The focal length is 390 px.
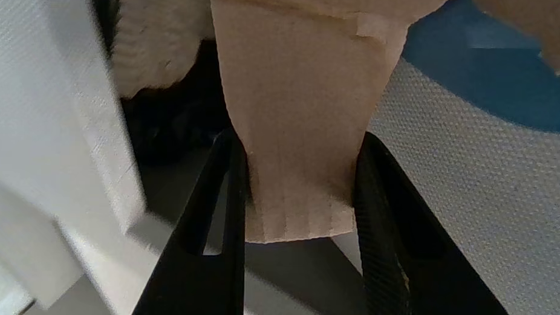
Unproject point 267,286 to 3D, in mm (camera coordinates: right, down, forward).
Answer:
(-7, 71, 217)

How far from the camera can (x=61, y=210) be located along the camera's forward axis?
22.0cm

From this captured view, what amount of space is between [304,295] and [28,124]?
0.520ft

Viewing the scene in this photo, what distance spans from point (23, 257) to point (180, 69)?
0.751 meters

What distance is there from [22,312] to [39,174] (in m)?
0.897

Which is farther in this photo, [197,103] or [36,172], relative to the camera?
[197,103]

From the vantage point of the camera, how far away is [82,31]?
11.4cm

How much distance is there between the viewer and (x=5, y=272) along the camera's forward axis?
802 mm

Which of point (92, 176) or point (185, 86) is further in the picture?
point (185, 86)

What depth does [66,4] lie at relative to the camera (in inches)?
4.20

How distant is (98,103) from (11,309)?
0.965 m

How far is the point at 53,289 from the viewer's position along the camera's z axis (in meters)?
0.885

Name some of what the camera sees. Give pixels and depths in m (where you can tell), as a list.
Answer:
- white crumpled mass [158,29]: 0.221 m
- dark-blue oval sticker [481,84]

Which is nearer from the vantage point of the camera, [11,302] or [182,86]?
[182,86]

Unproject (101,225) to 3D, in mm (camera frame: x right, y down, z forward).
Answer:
(-90, 34, 196)

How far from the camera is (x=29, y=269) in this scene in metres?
0.803

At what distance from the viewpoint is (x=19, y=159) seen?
0.201 metres

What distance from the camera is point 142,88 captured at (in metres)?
0.234
